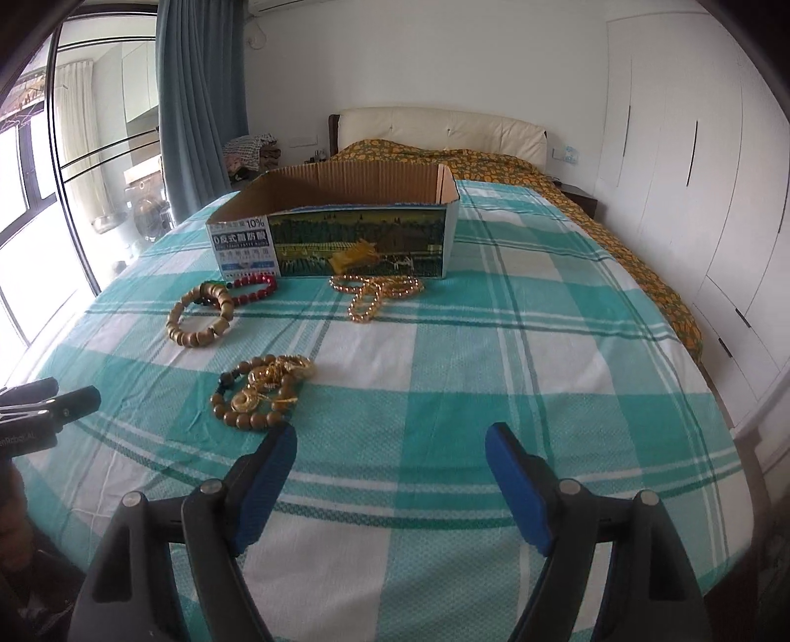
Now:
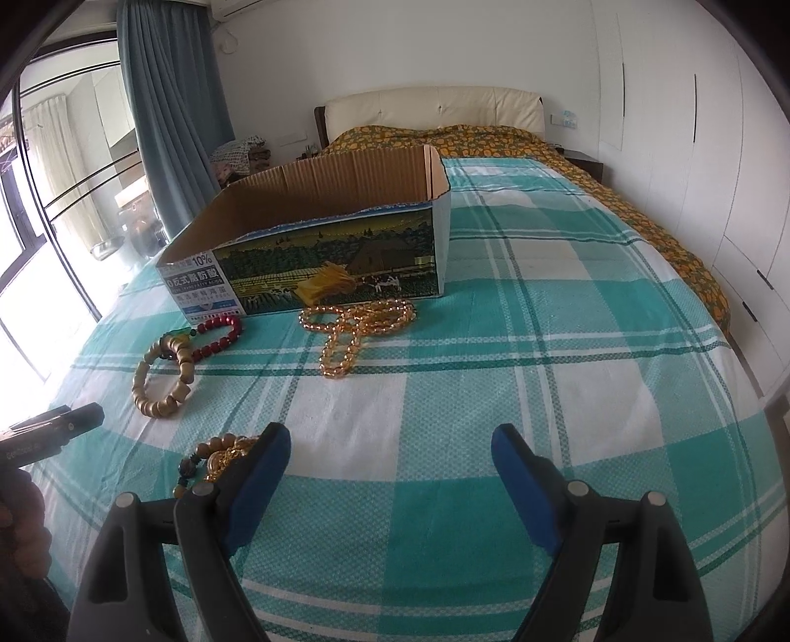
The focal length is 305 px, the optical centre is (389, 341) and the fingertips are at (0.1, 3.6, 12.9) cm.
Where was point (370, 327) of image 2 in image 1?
[388, 291]
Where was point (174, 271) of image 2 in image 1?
[225, 229]
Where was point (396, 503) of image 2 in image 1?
[409, 406]
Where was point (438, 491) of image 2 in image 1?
[441, 399]
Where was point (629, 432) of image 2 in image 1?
[585, 381]
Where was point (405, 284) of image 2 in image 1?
[417, 265]
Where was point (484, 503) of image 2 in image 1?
[477, 409]
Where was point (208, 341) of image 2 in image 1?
[246, 292]
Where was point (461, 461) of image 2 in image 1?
[457, 381]
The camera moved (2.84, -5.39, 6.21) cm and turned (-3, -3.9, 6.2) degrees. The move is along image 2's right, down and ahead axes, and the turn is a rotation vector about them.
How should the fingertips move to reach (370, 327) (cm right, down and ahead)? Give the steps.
Same point in image 1: (388, 291)
Lens distortion: small
Without the rotation = (388, 291) rotated by (3, 3.9, -6.2) degrees = (403, 274)
Disparity in y = 274 - 327 = -53 px
Pixels from centre = 274 - 341 = -67 px
Depth = (focal length * move down - pixels from centre * move ahead) / disparity = (305 * (-5.39) - (-67) * 6.21) / (-53) = (-1643.95 - (-416.07)) / (-53) = -1227.88 / (-53) = 23.2 cm
Right of the camera = (x - centre x) * depth / focal length = (370 - 389) * 23.2 / 305 = -1.4 cm
Down from the camera = (y - centre y) * depth / focal length = (327 - 341) * 23.2 / 305 = -1.1 cm
From the fingertips = (right, down, depth) - fingertips = (-1.4, -1.1, 23.2) - (0.1, 3.6, 12.9) = (-1.5, -4.7, 10.3) cm
Between the fingers? no
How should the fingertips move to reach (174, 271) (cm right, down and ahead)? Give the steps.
Same point in image 1: (225, 229)
Lens distortion: too large to triangulate
Depth by eye ~ 23.3 cm
Right of the camera ~ -20.6 cm
Down from the camera ~ -6.8 cm
From the fingertips = (right, down, depth) - fingertips = (-20.6, -6.8, 23.3) - (0.1, 3.6, 12.9) = (-20.7, -10.4, 10.4) cm
Between the fingers? no
